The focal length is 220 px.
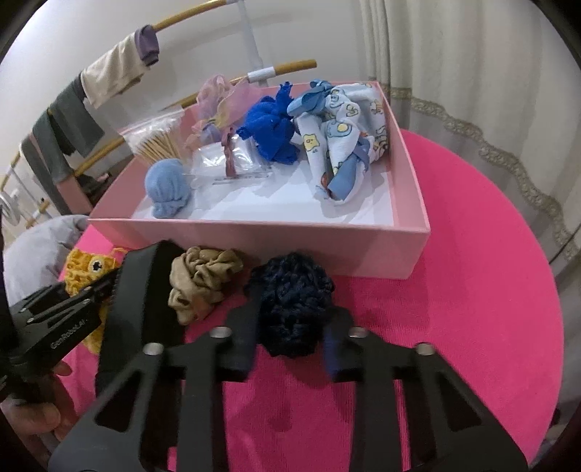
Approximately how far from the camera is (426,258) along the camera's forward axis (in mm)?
125

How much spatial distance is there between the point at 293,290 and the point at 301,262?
0.020m

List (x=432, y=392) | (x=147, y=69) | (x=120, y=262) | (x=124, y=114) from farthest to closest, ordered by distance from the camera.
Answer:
(x=124, y=114) → (x=147, y=69) → (x=120, y=262) → (x=432, y=392)

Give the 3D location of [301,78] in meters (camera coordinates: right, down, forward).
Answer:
(0.097, -1.054, 1.242)

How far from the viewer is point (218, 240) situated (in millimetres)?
125

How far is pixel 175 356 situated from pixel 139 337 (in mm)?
59

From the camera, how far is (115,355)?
93mm

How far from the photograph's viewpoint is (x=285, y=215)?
16.8 centimetres

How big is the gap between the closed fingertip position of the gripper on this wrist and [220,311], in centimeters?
4.5

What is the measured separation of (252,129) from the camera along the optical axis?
17.7 centimetres

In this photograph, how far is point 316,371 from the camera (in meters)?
0.101

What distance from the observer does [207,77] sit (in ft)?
3.505

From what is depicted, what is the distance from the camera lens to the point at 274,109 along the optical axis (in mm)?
194

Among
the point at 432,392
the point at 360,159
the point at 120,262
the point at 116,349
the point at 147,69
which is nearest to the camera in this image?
the point at 432,392

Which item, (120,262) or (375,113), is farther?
(120,262)

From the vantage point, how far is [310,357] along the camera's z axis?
10.6cm

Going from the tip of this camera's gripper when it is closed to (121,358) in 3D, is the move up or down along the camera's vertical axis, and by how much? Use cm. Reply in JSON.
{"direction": "down", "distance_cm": 3.8}

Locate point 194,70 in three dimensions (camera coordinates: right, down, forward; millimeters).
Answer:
(-561, -998, 1001)

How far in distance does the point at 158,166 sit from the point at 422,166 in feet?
0.812

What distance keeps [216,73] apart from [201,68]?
0.101m

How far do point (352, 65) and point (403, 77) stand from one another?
1.711 feet

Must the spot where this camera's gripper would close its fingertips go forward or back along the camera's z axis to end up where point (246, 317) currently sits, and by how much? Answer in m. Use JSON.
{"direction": "back", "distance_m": 0.045}

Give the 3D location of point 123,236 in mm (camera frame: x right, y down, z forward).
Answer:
(-148, 2, 164)

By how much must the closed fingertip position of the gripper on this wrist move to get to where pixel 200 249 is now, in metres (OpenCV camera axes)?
(-0.055, -0.028, 0.003)

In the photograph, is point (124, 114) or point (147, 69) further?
point (124, 114)

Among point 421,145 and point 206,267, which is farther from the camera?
point 421,145

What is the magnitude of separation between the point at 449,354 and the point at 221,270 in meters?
0.137
